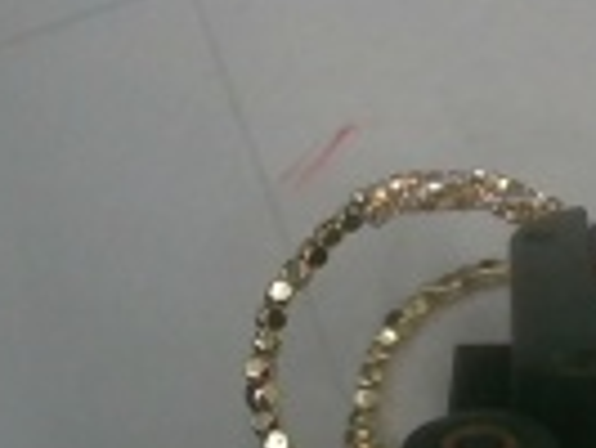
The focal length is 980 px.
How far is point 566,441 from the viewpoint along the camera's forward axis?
0.243 feet

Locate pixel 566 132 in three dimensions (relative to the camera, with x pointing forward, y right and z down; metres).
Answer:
(0.144, 0.041, -0.014)

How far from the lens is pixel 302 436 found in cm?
13.7

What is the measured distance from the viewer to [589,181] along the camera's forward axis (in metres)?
0.140

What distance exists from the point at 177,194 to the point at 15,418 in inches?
1.52

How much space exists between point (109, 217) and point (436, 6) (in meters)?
0.060

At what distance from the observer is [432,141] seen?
149 mm

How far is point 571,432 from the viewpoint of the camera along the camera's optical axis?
7.4cm

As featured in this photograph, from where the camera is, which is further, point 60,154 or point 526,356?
point 60,154

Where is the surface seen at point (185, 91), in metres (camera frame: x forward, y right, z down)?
(0.162, -0.016, -0.021)

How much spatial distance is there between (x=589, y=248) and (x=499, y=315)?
4.1 centimetres

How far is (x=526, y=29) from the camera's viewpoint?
15.2 centimetres

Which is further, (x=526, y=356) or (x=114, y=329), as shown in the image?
(x=114, y=329)

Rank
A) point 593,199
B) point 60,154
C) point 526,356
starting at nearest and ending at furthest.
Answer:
point 526,356
point 593,199
point 60,154

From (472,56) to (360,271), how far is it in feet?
0.128

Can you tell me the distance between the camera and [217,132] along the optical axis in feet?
0.517

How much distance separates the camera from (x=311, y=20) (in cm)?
16.2
